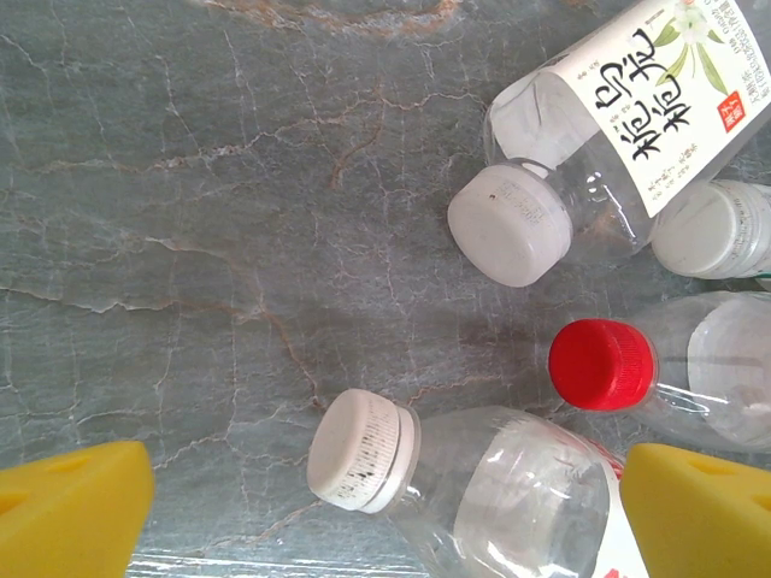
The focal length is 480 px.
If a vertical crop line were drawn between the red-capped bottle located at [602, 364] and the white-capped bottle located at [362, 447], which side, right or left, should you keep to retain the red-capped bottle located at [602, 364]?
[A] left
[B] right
[B] right
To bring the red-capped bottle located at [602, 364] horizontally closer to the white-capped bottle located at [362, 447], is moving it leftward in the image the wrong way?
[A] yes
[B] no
[B] no
